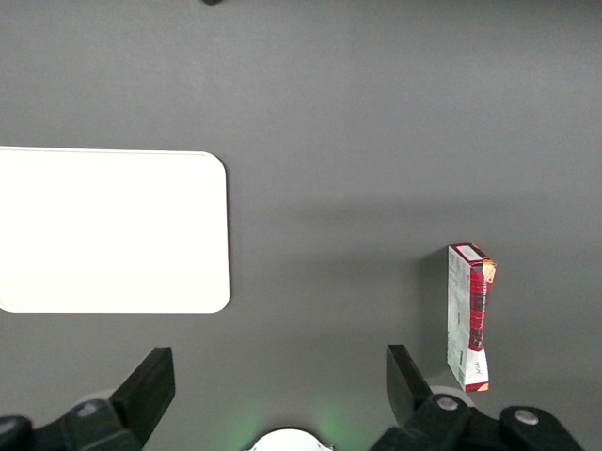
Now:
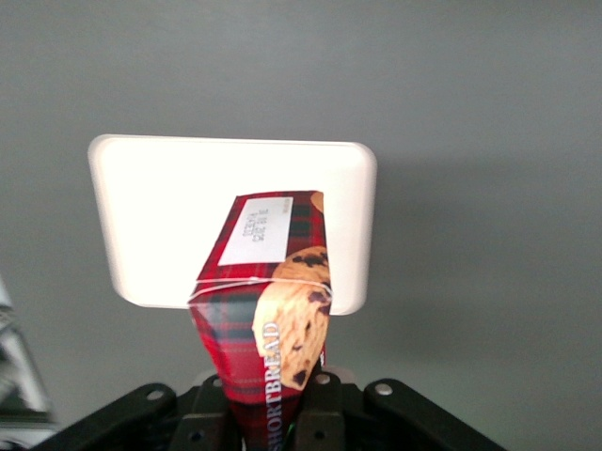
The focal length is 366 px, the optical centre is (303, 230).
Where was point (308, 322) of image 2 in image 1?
moved
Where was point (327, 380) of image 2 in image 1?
on the gripper
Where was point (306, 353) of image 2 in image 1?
moved
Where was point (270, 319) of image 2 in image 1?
out of view
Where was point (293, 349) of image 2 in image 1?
moved
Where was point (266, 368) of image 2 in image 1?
moved
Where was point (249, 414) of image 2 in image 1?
on the gripper
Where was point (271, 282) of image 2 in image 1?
out of view
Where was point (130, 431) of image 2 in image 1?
on the gripper
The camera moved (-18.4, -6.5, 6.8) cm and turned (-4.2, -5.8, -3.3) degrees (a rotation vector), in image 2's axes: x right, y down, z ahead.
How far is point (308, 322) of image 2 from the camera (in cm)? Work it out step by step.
In image 1: it moved, so can't triangulate
Depth by eye ≈ 8.7 cm
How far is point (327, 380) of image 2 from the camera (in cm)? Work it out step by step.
In image 1: it moves with the camera, so can't triangulate
Depth by eye ≈ 11.7 cm
